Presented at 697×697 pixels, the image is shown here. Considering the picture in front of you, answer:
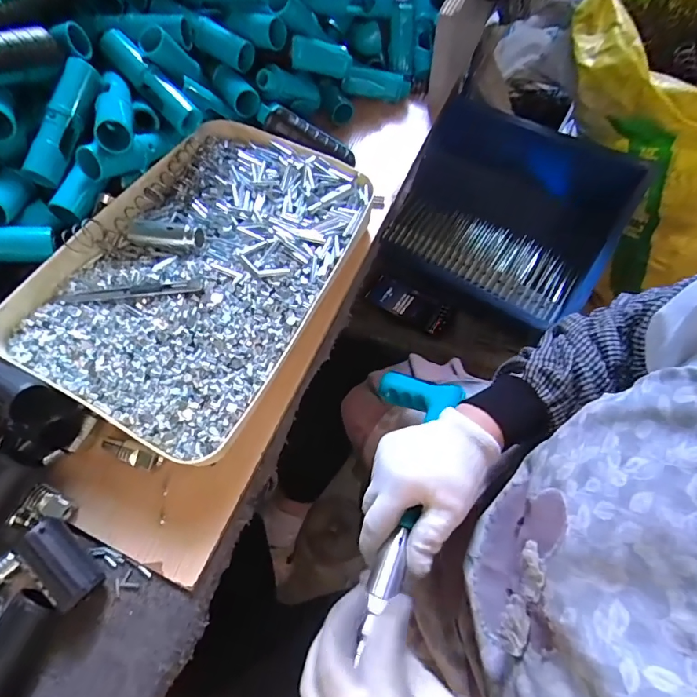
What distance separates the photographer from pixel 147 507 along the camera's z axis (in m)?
0.35

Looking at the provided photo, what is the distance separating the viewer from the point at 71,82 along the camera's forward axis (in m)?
0.40

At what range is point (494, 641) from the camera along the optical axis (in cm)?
31.7

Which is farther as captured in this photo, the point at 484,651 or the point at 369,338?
the point at 369,338

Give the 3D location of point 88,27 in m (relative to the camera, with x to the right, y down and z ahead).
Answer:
(-0.271, -0.334, 0.455)

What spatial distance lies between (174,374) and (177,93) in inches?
11.38

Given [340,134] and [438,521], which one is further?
[340,134]

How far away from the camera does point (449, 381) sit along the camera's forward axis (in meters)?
0.56

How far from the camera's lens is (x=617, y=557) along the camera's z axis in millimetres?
233

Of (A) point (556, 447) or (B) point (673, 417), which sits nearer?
(B) point (673, 417)

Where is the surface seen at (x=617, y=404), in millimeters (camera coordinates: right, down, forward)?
(172, 36, 278)

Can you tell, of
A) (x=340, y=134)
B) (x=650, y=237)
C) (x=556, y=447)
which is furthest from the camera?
(x=650, y=237)

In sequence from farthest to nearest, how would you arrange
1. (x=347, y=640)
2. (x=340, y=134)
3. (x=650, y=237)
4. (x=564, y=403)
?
1. (x=650, y=237)
2. (x=340, y=134)
3. (x=564, y=403)
4. (x=347, y=640)

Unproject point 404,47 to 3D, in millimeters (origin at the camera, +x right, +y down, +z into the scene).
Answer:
(70, -373, 540)

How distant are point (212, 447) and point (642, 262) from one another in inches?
31.17

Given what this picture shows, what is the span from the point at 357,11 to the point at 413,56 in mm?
84

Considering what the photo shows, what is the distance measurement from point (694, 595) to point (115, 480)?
38.8 centimetres

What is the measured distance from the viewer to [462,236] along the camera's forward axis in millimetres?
732

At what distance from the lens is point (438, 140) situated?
0.72 m

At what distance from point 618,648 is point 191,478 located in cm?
30.4

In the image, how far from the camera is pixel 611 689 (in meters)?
0.21

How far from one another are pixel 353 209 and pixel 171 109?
20.7 cm

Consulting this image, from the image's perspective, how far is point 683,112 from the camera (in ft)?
1.69
